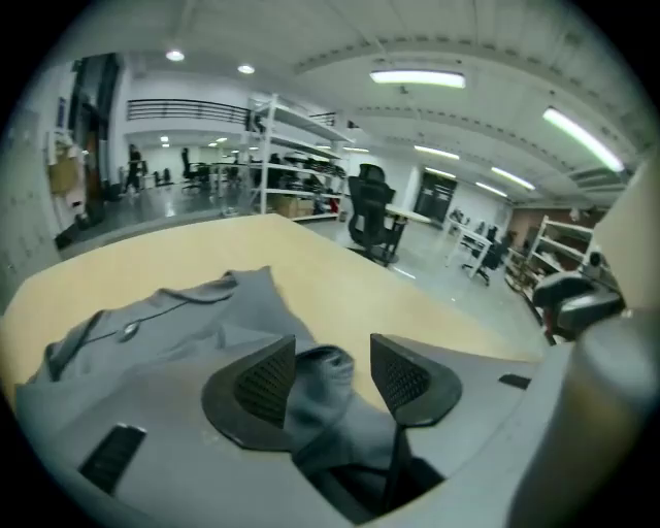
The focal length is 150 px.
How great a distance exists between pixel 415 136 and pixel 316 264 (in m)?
5.329

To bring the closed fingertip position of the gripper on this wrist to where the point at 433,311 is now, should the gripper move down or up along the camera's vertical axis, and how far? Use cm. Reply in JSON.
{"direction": "down", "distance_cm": 4.2}

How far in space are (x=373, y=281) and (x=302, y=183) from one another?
2.703 metres

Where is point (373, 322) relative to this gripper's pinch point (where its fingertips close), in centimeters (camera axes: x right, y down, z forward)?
(5.1, 3.5, 10.6)

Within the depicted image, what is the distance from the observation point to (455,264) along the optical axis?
2.909 m

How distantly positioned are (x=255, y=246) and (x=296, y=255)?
0.101m

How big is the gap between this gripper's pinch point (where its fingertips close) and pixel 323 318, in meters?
0.101

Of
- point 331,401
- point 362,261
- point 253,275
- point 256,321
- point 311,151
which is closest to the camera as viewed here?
point 331,401

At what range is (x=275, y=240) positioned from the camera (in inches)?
15.16

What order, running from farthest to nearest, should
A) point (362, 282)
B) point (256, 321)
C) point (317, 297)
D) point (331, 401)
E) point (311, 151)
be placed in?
point (311, 151) > point (362, 282) > point (317, 297) > point (256, 321) > point (331, 401)

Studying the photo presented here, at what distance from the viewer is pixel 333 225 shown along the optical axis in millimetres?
3231

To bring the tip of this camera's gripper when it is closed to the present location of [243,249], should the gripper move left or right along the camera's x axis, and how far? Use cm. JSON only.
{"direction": "left", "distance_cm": 21.0}

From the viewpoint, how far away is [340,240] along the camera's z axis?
8.425 ft

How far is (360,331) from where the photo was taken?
196 mm

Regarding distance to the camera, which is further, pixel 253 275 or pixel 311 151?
pixel 311 151

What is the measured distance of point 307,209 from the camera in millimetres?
2756

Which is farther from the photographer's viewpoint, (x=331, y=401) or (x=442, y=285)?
(x=442, y=285)

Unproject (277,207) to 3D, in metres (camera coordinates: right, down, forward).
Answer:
(-0.984, -0.953, 2.564)

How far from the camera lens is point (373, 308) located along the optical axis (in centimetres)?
24.0

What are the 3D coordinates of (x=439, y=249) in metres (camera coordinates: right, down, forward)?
(2.736, -0.332, 3.562)

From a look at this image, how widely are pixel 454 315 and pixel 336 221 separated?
3452 millimetres

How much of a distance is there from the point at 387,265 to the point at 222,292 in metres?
2.147

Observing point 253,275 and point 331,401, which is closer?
point 331,401

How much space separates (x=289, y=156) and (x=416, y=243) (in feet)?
10.633

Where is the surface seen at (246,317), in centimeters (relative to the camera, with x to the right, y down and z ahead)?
(-10.2, 6.5, 16.3)

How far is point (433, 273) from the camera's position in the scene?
2.250 metres

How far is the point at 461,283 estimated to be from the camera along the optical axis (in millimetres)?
2201
